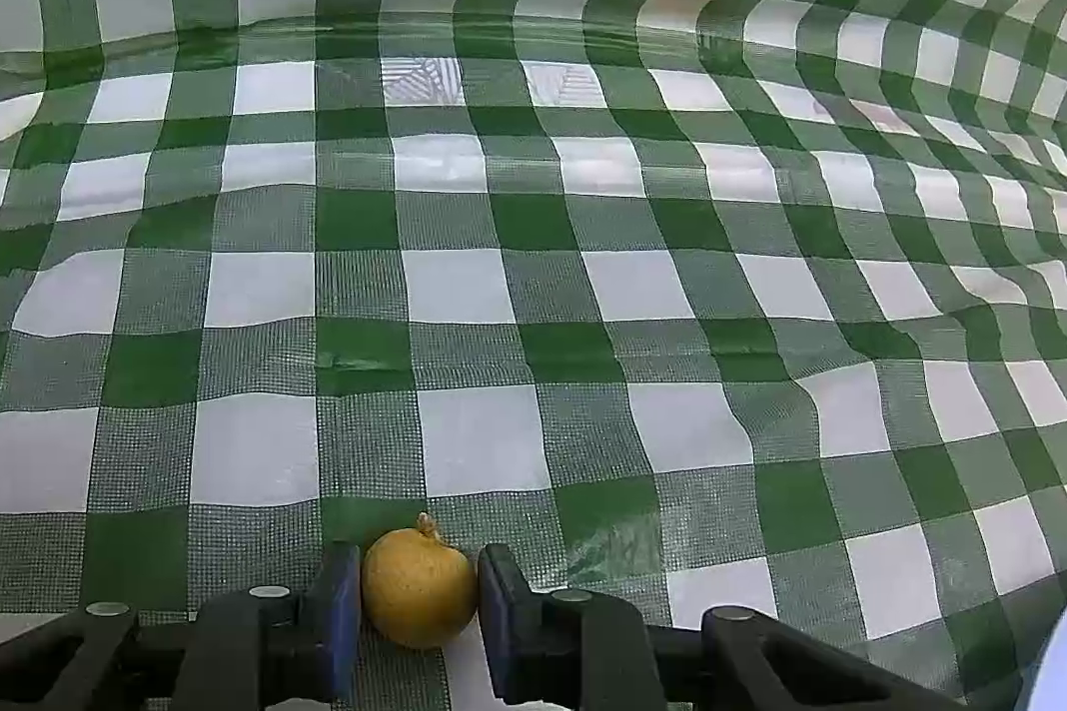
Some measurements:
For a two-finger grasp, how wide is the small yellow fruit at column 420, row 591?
Looks like 2.5 centimeters.
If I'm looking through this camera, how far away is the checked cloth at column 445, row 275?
Its depth is about 23.5 centimeters.
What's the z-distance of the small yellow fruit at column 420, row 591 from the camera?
Roughly 13.7 centimeters from the viewpoint.
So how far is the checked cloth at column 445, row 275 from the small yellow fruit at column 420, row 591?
12.2 centimeters
